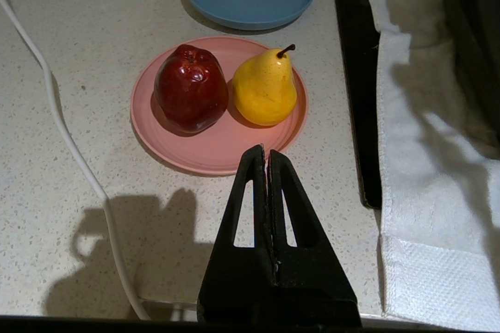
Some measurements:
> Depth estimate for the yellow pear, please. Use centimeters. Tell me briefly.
Looks like 29.2cm.
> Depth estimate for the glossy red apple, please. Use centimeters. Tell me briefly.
Looks like 27.4cm.
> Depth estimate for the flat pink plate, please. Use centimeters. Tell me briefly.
Looks like 32.8cm.
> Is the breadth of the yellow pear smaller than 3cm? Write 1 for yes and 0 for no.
0
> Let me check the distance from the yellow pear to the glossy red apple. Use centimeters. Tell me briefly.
roughly 7.3cm
